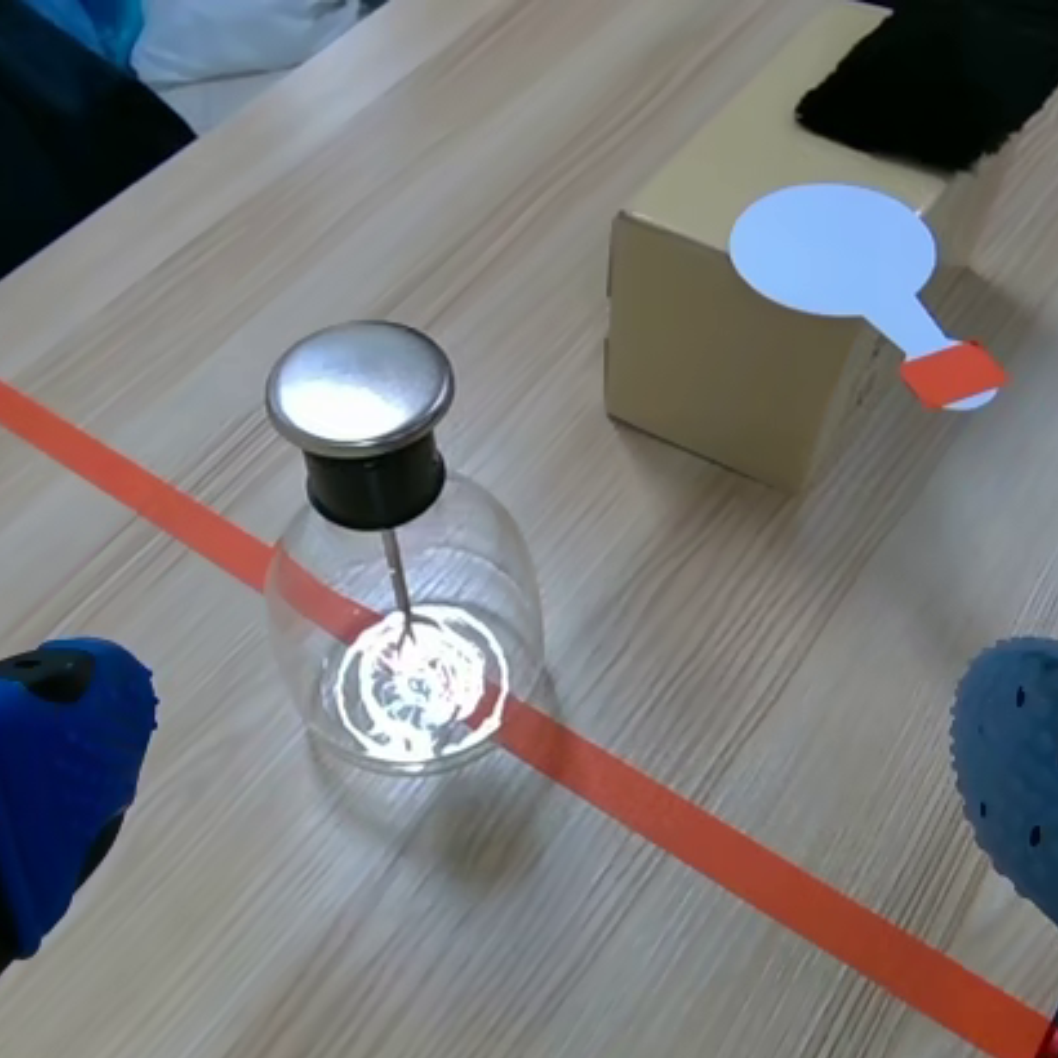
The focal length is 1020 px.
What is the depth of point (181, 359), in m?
0.51
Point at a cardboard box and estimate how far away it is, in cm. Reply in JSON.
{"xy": [744, 380], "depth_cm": 39.1}
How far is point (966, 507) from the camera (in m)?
0.41
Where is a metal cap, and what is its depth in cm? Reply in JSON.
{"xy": [359, 388], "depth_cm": 26.2}
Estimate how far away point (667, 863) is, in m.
0.34
